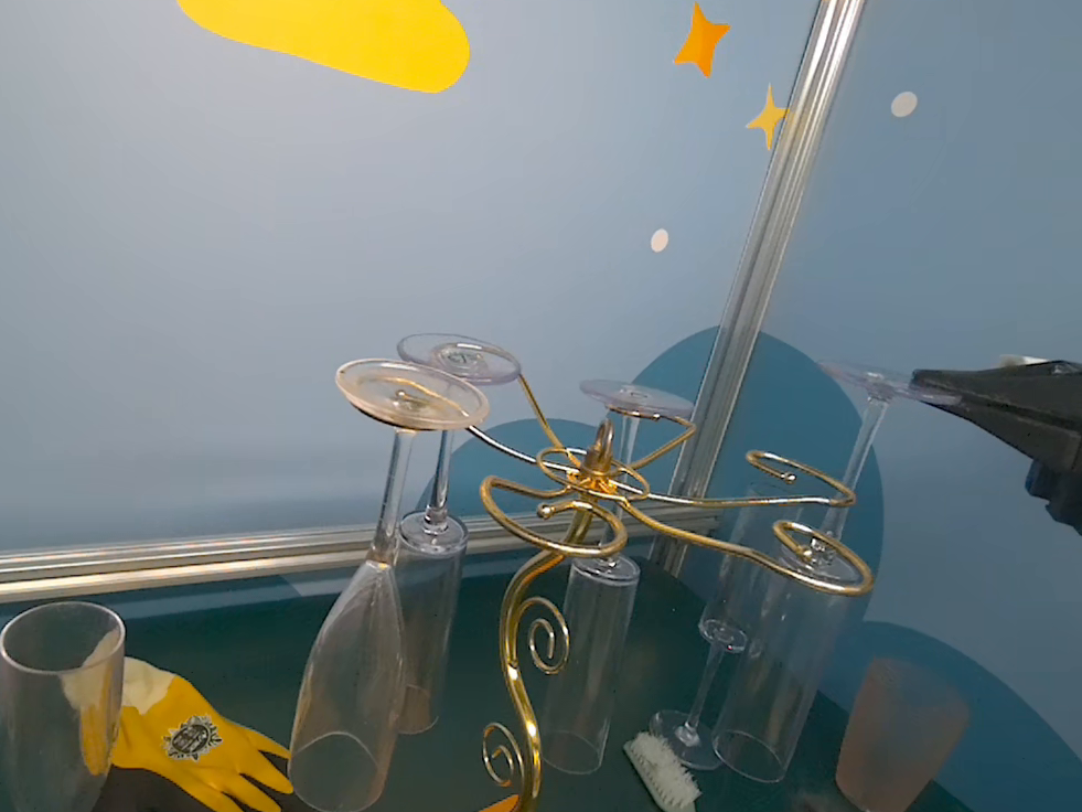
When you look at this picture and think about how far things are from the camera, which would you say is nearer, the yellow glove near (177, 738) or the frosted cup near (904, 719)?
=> Looks like the yellow glove.
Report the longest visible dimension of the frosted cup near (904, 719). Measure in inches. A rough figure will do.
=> About 5in.
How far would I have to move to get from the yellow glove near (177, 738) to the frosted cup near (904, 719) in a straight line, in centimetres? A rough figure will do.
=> It's about 61cm.
